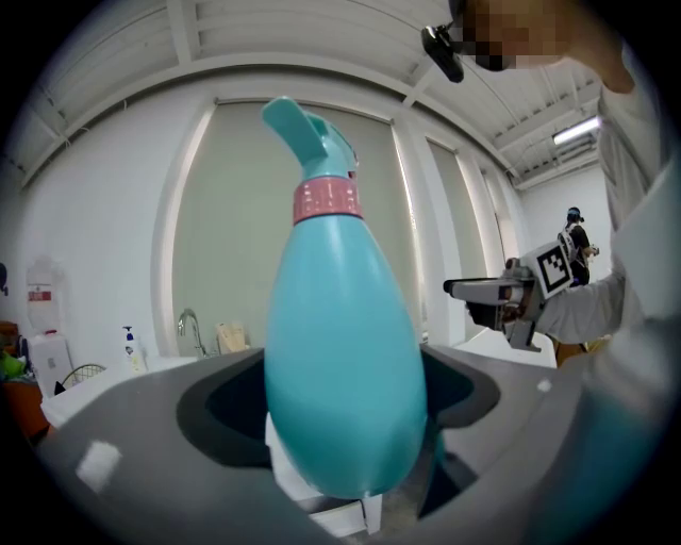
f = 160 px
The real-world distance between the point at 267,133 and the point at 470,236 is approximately 197.6 cm.
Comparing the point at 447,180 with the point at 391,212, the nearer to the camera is the point at 391,212.
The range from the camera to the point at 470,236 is 135.9 cm.
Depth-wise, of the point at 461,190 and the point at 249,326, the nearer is the point at 249,326.
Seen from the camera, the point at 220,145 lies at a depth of 72.6 cm.
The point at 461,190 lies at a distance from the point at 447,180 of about 25.2 cm.
